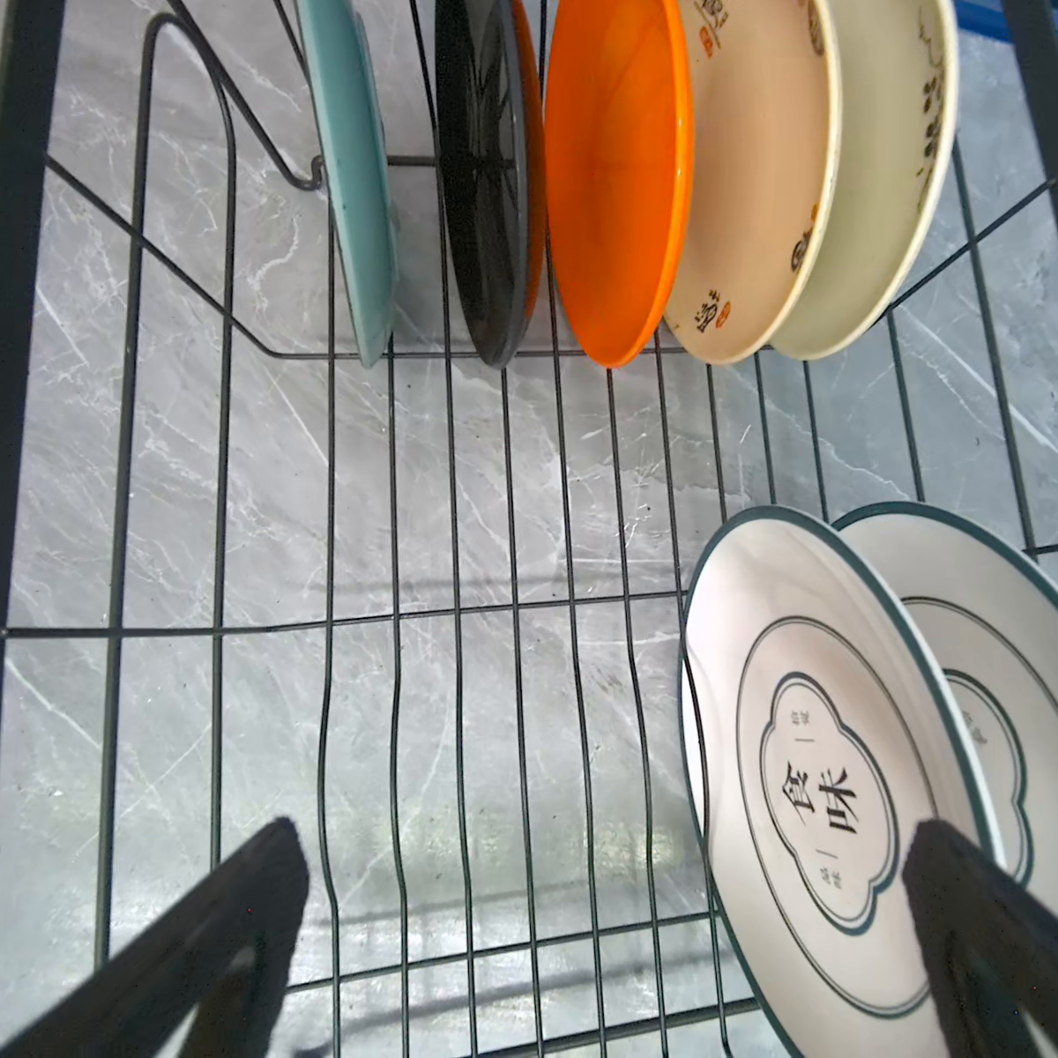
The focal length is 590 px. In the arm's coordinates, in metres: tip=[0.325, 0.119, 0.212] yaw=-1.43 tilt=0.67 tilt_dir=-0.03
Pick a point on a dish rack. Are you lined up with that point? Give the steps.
Dish rack: pixel (561, 960)
Spot straight below the gripper: (553, 706)
Gap right in the image ~ 0.005 m
Gap up in the image ~ -0.105 m
Image right, in the arm's axes = (cos(yaw), sin(yaw)) = (cos(-1.43), sin(-1.43)) = (0.140, -0.990)
Image up, in the arm's axes = (-sin(yaw), cos(yaw)) = (0.990, 0.140)
Move = gap right * image right + gap up * image up = 0.005 * (0.140, -0.990) + (-0.105) * (0.990, 0.140) = (-0.103, -0.020) m
Goal = tip + move = (0.325, 0.119) + (-0.103, -0.020) = (0.222, 0.099) m
Length of the move = sqrt((-0.103)**2 + (-0.020)**2) = 0.105 m
Lined up (within 0.02 m)? 0.105 >= 0.02, so no
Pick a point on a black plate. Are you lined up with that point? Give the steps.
Black plate: pixel (485, 56)
Spot straight below the gripper: (553, 706)
Gap right in the image ~ -0.032 m
Gap up in the image ~ 0.212 m
Image right, in the arm's axes = (cos(yaw), sin(yaw)) = (cos(-1.43), sin(-1.43)) = (0.140, -0.990)
Image up, in the arm's axes = (-sin(yaw), cos(yaw)) = (0.990, 0.140)
Move = gap right * image right + gap up * image up = -0.032 * (0.140, -0.990) + 0.212 * (0.990, 0.140) = (0.205, 0.061) m
Goal = tip + move = (0.325, 0.119) + (0.205, 0.061) = (0.530, 0.180) m
Length of the move = sqrt(0.205**2 + 0.061**2) = 0.214 m
Lined up (within 0.02 m)? 0.214 >= 0.02, so no
